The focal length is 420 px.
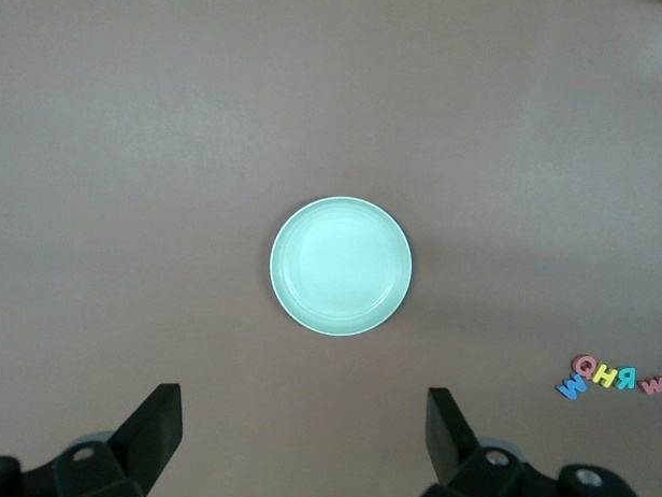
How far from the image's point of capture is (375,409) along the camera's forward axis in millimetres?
649

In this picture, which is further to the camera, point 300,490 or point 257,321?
point 300,490

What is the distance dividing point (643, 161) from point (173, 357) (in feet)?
2.47

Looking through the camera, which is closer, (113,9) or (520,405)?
(113,9)

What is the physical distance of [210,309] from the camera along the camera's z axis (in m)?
0.62

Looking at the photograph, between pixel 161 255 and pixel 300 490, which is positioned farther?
pixel 300 490

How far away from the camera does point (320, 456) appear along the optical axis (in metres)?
0.66

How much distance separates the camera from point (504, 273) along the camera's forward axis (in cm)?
62.1

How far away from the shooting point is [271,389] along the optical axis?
2.105 ft

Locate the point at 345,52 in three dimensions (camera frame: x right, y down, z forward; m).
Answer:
(0.020, -0.270, 0.572)

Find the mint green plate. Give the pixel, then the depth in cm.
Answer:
(341, 266), 61.0 cm

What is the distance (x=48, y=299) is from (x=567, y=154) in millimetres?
790

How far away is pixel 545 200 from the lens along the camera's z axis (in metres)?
0.61

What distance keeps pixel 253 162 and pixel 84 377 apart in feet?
1.37

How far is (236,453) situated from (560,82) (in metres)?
0.74

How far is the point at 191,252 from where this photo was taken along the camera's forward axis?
0.61m

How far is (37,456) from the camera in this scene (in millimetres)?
650

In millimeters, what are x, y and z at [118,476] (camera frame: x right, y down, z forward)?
(-48, 52, 94)
